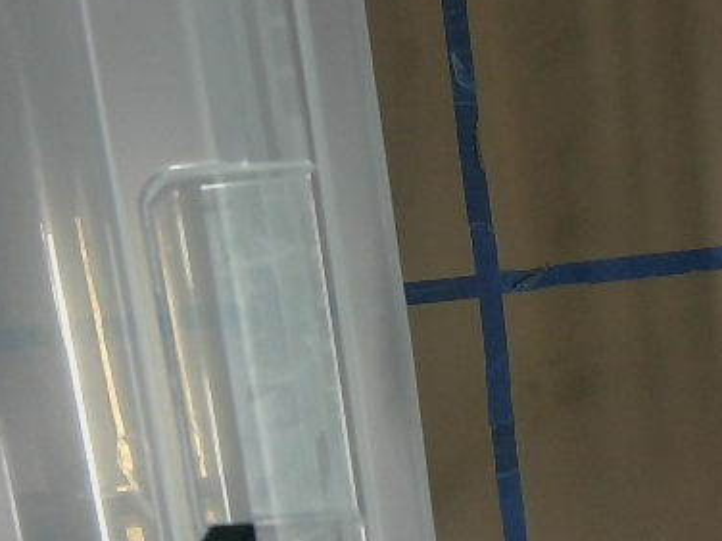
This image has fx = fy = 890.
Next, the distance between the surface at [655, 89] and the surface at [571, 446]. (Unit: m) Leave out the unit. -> 0.150
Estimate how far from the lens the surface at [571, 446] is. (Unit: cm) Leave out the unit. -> 37.0
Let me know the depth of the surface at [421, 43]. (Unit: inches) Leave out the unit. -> 13.5
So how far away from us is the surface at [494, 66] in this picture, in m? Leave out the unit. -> 0.341
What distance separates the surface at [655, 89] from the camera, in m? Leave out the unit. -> 0.335
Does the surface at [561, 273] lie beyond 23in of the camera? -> nope
